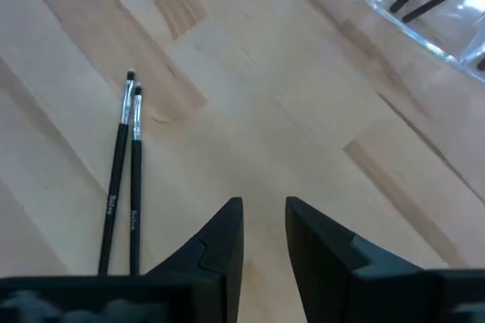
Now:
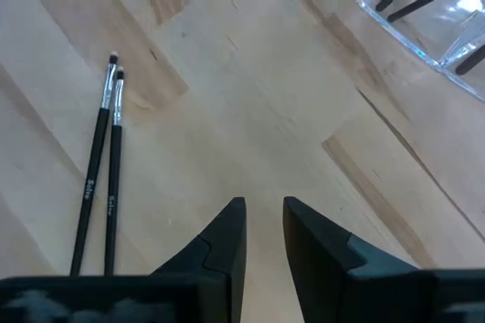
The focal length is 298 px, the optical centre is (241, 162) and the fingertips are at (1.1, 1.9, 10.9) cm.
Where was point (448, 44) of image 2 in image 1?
[467, 41]
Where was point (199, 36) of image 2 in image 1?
[214, 48]
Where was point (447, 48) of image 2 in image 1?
[466, 45]
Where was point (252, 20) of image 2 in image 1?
[266, 31]
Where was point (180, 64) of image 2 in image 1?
[196, 77]
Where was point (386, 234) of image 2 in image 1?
[414, 236]
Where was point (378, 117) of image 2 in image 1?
[399, 118]
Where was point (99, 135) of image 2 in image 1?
[119, 150]
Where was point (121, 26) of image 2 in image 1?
[137, 42]
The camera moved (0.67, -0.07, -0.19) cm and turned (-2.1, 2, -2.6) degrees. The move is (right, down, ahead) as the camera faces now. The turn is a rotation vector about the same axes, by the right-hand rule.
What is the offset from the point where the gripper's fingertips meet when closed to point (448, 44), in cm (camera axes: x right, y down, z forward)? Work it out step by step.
Same point in image 1: (467, 41)
Lens distortion: small
Corrected for the turn = (467, 41) rotated by (2.1, -2, 2.6) degrees = (460, 42)
Parallax in x = 460 - 448 = 12 px
Pixels from centre = 460 - 241 = 219 px
Depth = (focal length * move right - pixels from centre * move ahead) / parallax = (298 * 0.67 - 219 * (-0.19)) / 12 = (199.66 - (-41.61)) / 12 = 241.27 / 12 = 20.1 cm
Right of the camera ≈ 14.2 cm
Down from the camera ≈ -8.1 cm
Offset = (right, down, depth) - fingertips = (14.2, -8.1, 20.1) - (1.1, 1.9, 10.9) = (13.1, -10.0, 9.2) cm
Between the fingers? no
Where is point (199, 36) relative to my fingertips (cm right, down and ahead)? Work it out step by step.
Same point in image 1: (214, 48)
Lens distortion: small
Corrected for the turn = (214, 48) rotated by (2.1, -2, 2.6) degrees = (209, 33)
Parallax in x = 209 - 199 = 10 px
Pixels from centre = 209 - 241 = -32 px
Depth = (focal length * move right - pixels from centre * move ahead) / parallax = (298 * 0.67 - (-32) * (-0.19)) / 10 = (199.66 - 6.08) / 10 = 193.58 / 10 = 19.4 cm
Right of the camera = (x - centre x) * depth / focal length = (199 - 241) * 19.4 / 298 = -2.7 cm
Down from the camera = (y - centre y) * depth / focal length = (36 - 162) * 19.4 / 298 = -8.2 cm
Offset = (right, down, depth) - fingertips = (-2.7, -8.2, 19.4) - (1.1, 1.9, 10.9) = (-3.8, -10.1, 8.5) cm
Between the fingers? no
